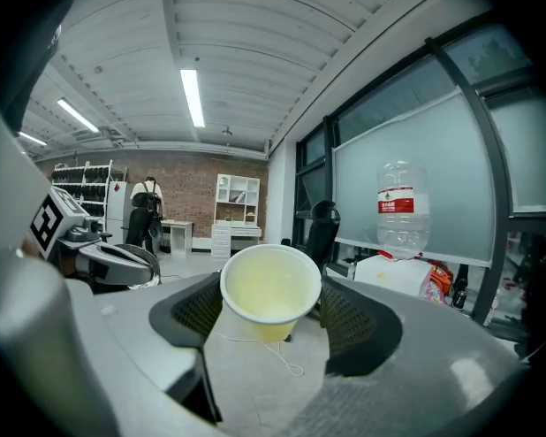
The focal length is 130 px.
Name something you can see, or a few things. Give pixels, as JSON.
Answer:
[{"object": "cup", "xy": [269, 288]}]

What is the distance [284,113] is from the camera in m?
1.958

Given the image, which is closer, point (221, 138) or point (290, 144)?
point (290, 144)

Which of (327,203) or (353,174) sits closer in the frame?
(327,203)

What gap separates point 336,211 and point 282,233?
1516 millimetres

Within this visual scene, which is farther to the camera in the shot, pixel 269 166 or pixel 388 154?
pixel 269 166

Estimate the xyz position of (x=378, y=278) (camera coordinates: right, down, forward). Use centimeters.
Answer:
(42.5, 24.4, 43.8)

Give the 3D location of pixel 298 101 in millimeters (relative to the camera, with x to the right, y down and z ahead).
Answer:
(403, -1823, 1657)

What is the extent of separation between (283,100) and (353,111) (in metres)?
1.074

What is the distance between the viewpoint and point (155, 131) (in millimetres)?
2024

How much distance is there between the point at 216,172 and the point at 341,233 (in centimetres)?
282.8

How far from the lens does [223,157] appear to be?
289.2cm

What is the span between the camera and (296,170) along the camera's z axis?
8.011 feet

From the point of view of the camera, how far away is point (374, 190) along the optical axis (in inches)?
44.18

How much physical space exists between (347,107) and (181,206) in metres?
3.540

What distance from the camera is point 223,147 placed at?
2.588 metres

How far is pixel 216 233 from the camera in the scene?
2465 millimetres

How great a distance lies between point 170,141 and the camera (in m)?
2.208
